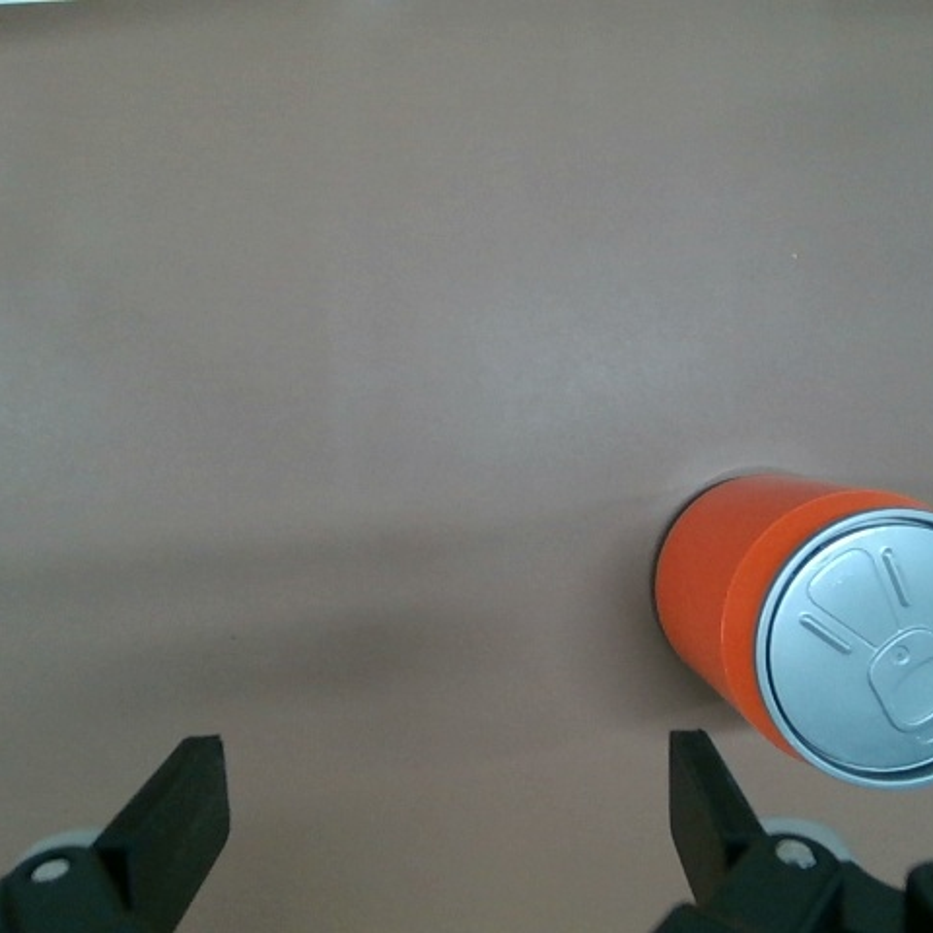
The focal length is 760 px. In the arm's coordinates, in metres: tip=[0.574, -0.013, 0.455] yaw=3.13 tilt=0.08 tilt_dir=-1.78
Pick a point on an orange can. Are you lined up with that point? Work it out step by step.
Orange can: at (844, 632)
Spot straight below the gripper: (471, 523)
Offset right in the image ≈ 0.215 m
Offset up in the image ≈ -0.046 m
Image right, in the arm's axes = (cos(yaw), sin(yaw)) = (cos(3.13), sin(3.13)) = (-1.000, 0.012)
Image up, in the arm's axes = (-sin(yaw), cos(yaw)) = (-0.012, -1.000)
Move = offset right * image right + offset up * image up = 0.215 * (-1.000, 0.012) + (-0.046) * (-0.012, -1.000) = (-0.214, 0.049) m
New position = tip + move = (0.574, -0.013) + (-0.214, 0.049) = (0.360, 0.036) m
Distance to move = sqrt((-0.214)^2 + 0.049^2) = 0.220 m
Lined up (within 0.02 m)? 0.220 >= 0.02, so no
